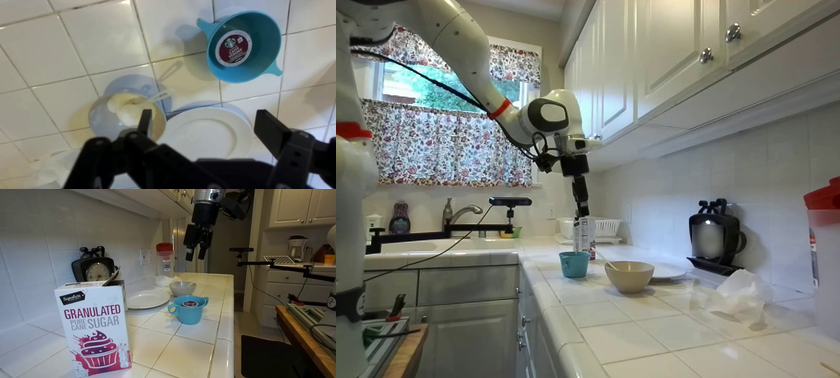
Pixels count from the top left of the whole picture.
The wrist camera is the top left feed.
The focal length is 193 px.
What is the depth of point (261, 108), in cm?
38.6
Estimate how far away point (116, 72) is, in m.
0.33
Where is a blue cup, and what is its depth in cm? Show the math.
Location: (270, 39)
Endpoints: (236, 13), (246, 81)
Size in pixels = sqrt((246 - 236)^2 + (81 - 13)^2) = 69 px
Actual size ≈ 9.8 cm
Depth = focal length * actual size / size in pixels = 193 * 9.8 / 69 = 27.4 cm
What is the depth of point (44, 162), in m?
0.44
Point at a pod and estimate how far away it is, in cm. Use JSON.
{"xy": [233, 48], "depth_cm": 26.8}
